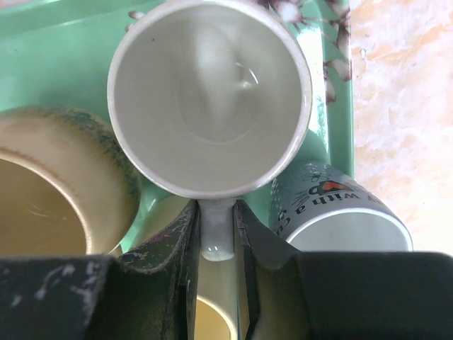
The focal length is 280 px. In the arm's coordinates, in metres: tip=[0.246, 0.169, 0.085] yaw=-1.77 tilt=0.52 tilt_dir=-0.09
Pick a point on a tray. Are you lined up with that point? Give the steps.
Tray: pixel (59, 44)
Spot straight below the gripper: (219, 209)
Error right in the picture: about -0.112 m
Error up in the picture: about 0.086 m
Picture right, in the arm's axes = (cos(yaw), sin(yaw)) = (cos(-1.77), sin(-1.77)) = (-0.198, -0.980)
Picture up, in the arm's axes = (-sin(yaw), cos(yaw)) = (0.980, -0.198)
Move = error right * picture right + error up * picture up = -0.112 * (-0.198, -0.980) + 0.086 * (0.980, -0.198) = (0.106, 0.093) m
Target = tip + move = (0.246, 0.169) + (0.106, 0.093) = (0.352, 0.262) m
Distance to move = sqrt(0.106^2 + 0.093^2) = 0.141 m
Lined up (within 0.02 m)? 0.141 >= 0.02, so no
